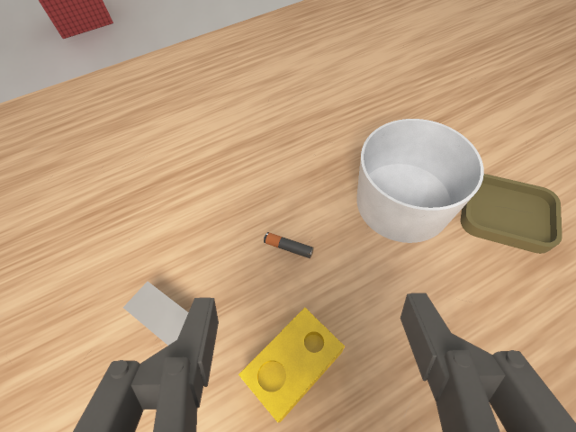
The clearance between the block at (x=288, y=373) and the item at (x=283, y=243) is 49 mm.
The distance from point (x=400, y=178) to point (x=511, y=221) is 104 mm.
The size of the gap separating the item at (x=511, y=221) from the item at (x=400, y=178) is 8 mm.
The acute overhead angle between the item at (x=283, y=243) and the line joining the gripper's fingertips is 23 degrees.
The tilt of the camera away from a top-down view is 32 degrees.
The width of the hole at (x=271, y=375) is 19 mm.
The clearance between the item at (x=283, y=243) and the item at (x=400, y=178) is 56 mm.
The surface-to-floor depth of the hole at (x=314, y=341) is 10 mm.
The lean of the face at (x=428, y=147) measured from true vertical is 4 degrees.
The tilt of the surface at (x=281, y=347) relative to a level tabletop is 0 degrees.
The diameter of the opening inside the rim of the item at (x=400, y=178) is 91 mm.
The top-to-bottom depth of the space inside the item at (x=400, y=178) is 54 mm.
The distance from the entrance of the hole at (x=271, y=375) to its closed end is 5 mm.
